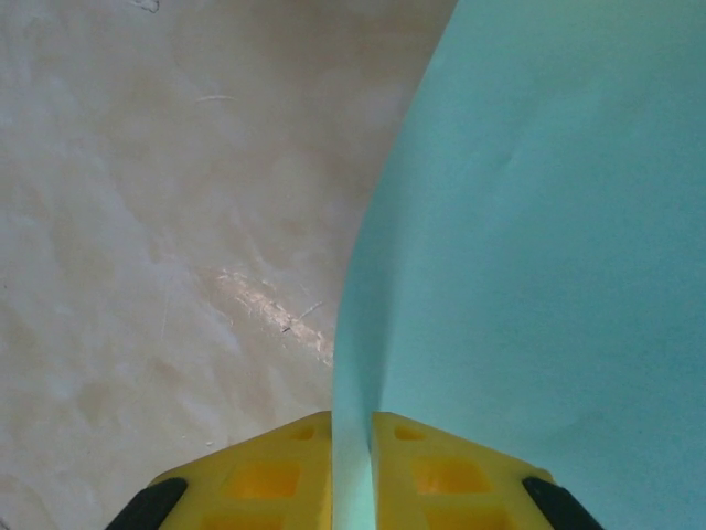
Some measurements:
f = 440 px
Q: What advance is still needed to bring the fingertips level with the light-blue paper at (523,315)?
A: 13 mm
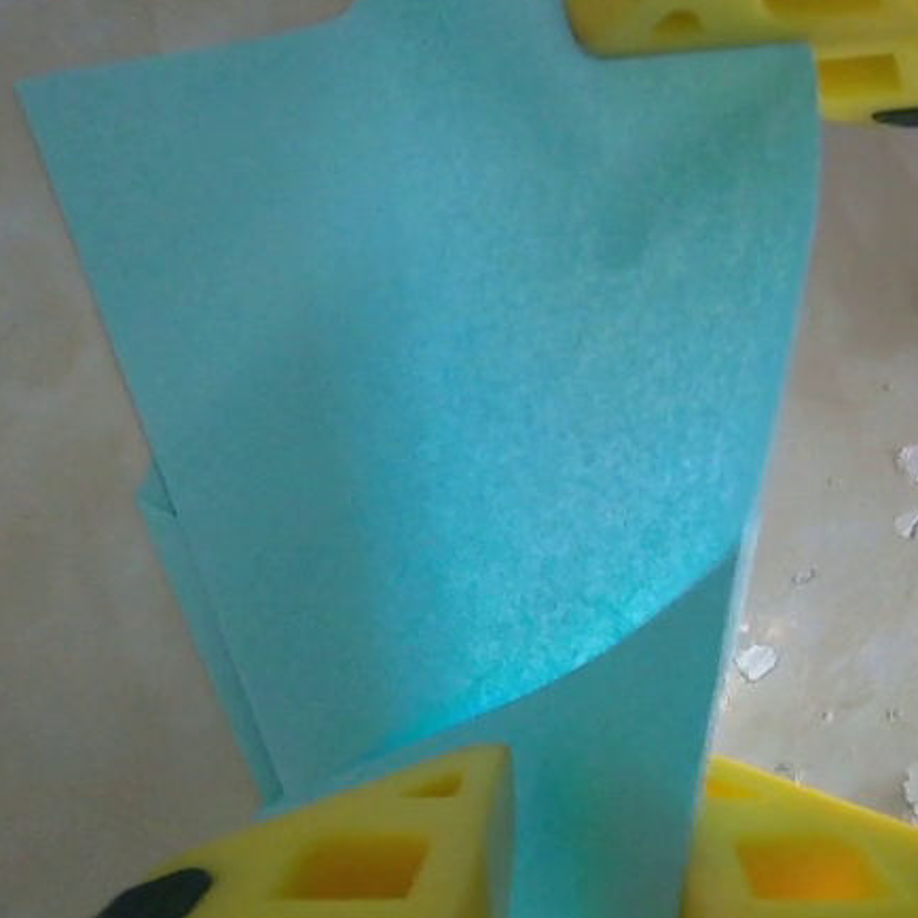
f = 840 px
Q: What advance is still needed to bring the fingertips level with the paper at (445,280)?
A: 47 mm
